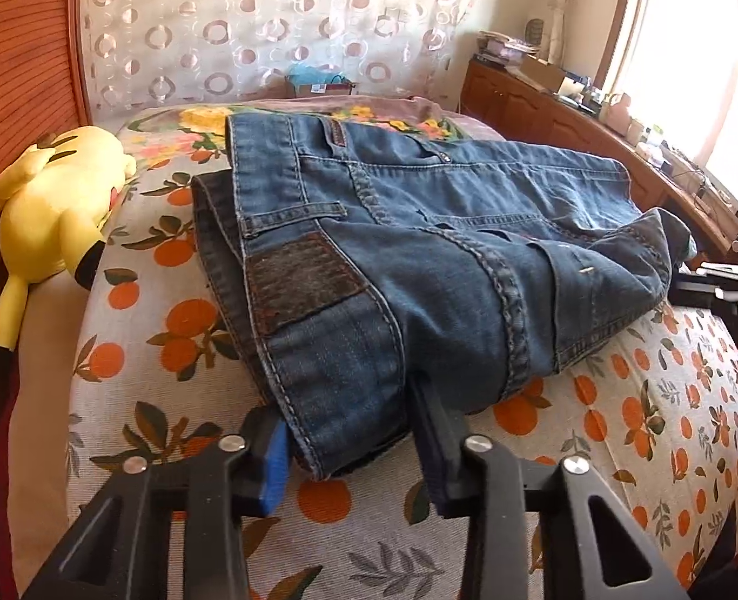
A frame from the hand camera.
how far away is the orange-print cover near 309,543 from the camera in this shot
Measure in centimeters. 9.8
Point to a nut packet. not visible
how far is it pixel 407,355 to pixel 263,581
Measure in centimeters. 10.1
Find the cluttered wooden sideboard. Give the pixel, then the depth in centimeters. 579,111, 123.5 centimetres
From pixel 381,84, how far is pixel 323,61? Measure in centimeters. 36.9
